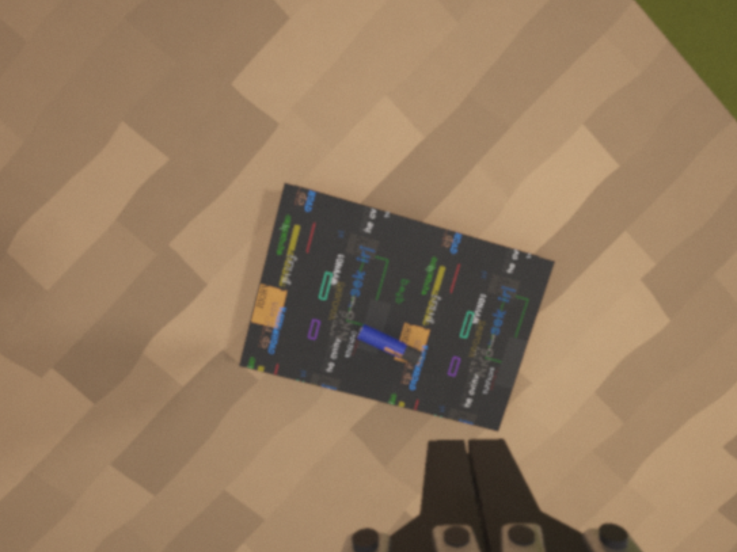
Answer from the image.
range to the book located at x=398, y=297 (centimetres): 31.6
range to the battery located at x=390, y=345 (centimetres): 31.0
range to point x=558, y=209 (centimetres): 33.5
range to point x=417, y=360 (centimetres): 31.0
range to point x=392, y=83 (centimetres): 33.0
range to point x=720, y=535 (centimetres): 36.6
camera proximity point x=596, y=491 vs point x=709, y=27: point x=596, y=491
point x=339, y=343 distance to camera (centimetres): 32.3
